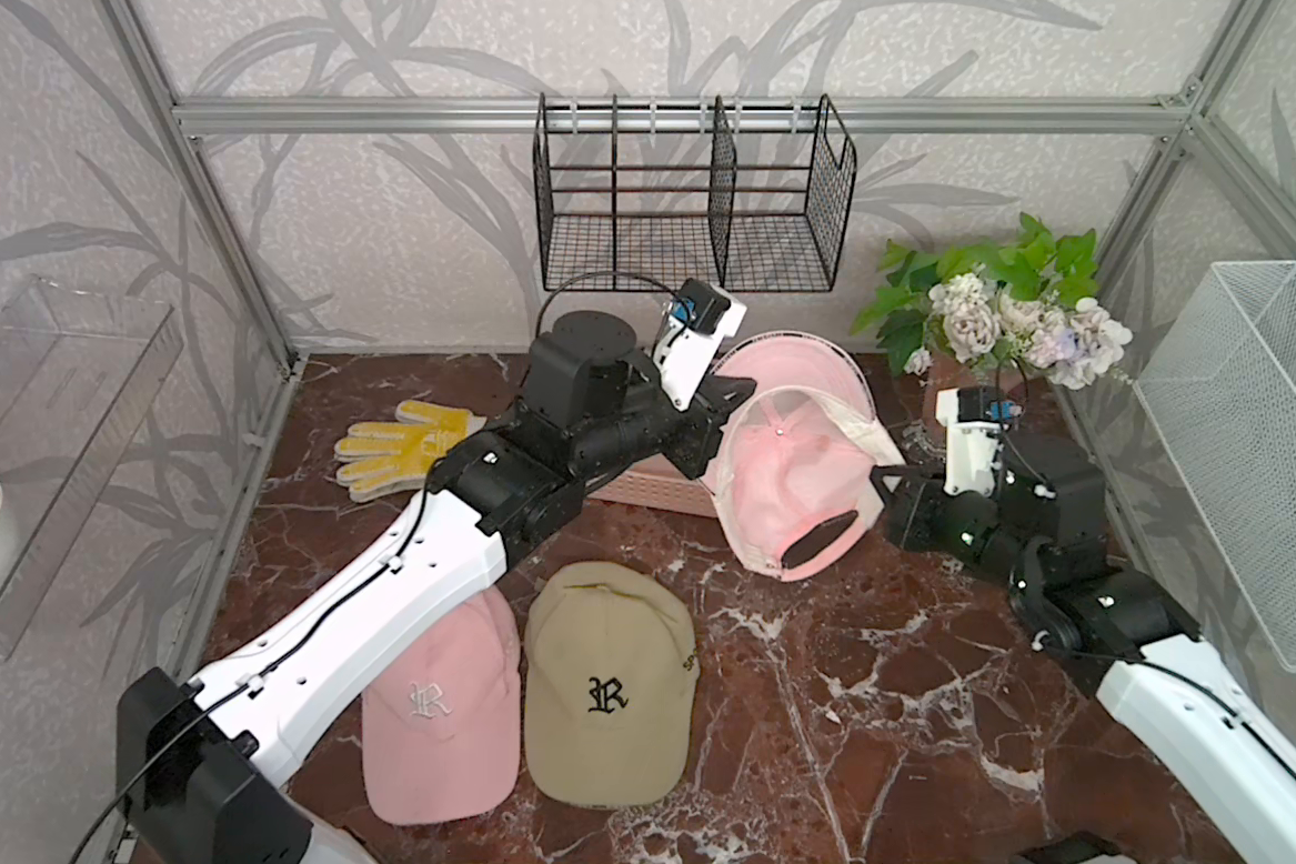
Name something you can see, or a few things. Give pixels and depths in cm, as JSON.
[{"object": "beige baseball cap", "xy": [610, 656], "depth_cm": 83.0}, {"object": "artificial flower bouquet green leaves", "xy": [1030, 300], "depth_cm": 87.0}]
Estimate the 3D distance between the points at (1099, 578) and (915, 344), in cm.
36.2
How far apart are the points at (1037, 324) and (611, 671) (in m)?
0.58
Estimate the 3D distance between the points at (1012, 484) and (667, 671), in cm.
42.4
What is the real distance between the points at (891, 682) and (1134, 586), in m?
0.40
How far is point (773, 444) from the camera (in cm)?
86.1
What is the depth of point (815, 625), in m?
0.95
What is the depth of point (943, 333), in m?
0.88
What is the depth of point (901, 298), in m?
0.91
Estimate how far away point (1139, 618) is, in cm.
54.3
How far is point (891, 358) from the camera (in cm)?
90.9
